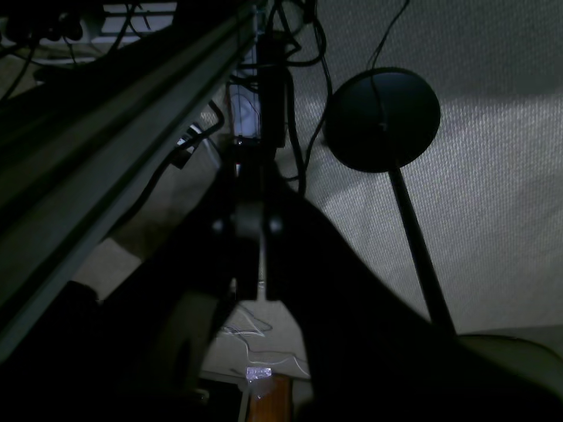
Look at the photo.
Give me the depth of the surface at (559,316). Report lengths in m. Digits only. 0.983
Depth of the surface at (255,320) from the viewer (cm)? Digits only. 119.0
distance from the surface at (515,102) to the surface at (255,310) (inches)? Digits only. 36.6
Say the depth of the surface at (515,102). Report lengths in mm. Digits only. 625
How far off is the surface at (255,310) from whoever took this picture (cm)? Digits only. 115.1
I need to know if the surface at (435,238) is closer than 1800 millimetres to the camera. yes
